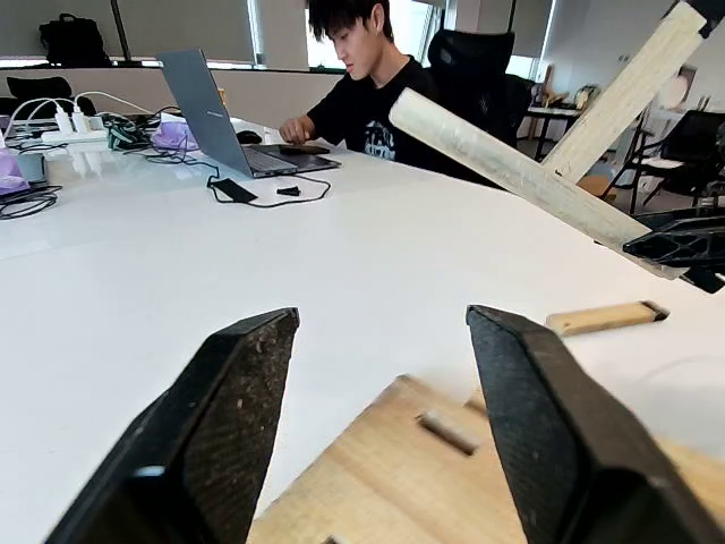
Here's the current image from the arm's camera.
Which has the larger distance to the camera, the surface at 45,426 or the surface at 520,490?
surface at 45,426
Estimate, in the real 3D scene, the distance from the surface at 119,159 to the surface at 543,336. Give it in mm. Number only.
1062
Is it the case that the surface at 269,323 is closer to the camera than the surface at 119,159? (Y/N)
Y
I need to know if the surface at 265,415 is closer than 35 mm to the camera. (Y/N)
N
How much is the distance from the surface at 265,415 to the surface at 269,323 in mm? Number only.
21
